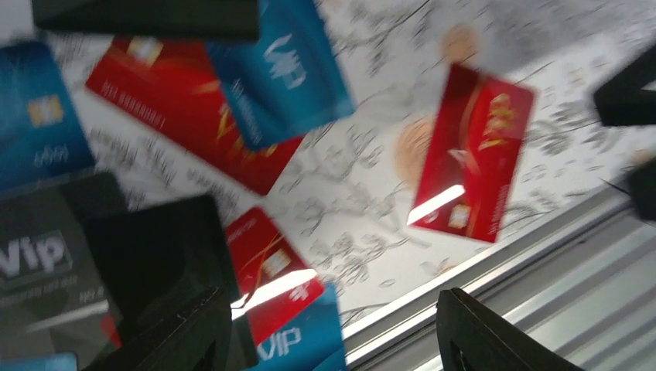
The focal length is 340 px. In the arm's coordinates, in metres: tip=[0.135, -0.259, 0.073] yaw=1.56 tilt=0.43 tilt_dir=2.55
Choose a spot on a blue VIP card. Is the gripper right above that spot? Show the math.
Blue VIP card: pixel (44, 148)
Spot straight below the gripper: (301, 247)
Gap right in the image ≈ -0.102 m
Gap up in the image ≈ 0.048 m
Image right, in the arm's axes = (cos(yaw), sin(yaw)) = (cos(1.56), sin(1.56)) = (0.011, 1.000)
Image up, in the arm's axes = (-sin(yaw), cos(yaw)) = (-1.000, 0.011)
Move = gap right × image right + gap up × image up = -0.102 × (0.011, 1.000) + 0.048 × (-1.000, 0.011) = (-0.049, -0.101) m
New position = tip + move = (0.135, -0.259) + (-0.049, -0.101) = (0.086, -0.360) m
Distance to move = √((-0.049)² + (-0.101)²) = 0.112 m
Lined up (within 0.02 m)? 0.112 ≥ 0.02, so no
